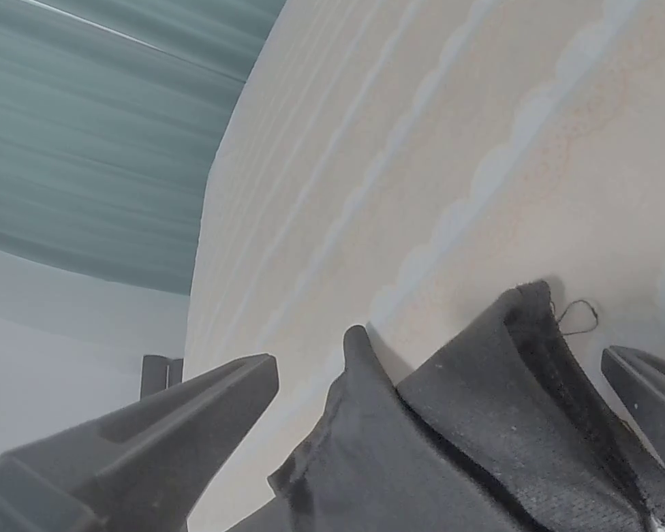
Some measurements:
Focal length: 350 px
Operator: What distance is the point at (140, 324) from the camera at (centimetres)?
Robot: 237.1 cm.
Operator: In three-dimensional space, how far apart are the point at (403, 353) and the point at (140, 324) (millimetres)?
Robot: 2605 mm.
